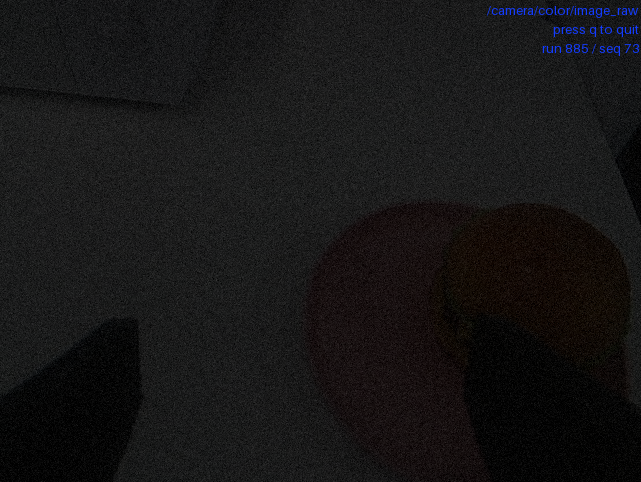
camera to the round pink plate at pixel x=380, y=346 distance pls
Approx. 15.6 inches.
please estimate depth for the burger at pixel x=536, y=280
Approx. 12.9 inches.
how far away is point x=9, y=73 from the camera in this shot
Approx. 19.5 inches.
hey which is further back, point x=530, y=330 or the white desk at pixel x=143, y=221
The white desk at pixel x=143, y=221.
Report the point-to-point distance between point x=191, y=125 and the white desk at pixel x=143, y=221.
Approx. 4.6 inches.
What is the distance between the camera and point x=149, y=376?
Approx. 14.8 inches.
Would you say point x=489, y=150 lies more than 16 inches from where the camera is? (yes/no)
Yes.
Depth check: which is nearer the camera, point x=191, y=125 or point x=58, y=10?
Point x=58, y=10.
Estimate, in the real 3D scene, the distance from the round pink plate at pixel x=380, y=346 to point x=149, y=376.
Approx. 6.0 inches.
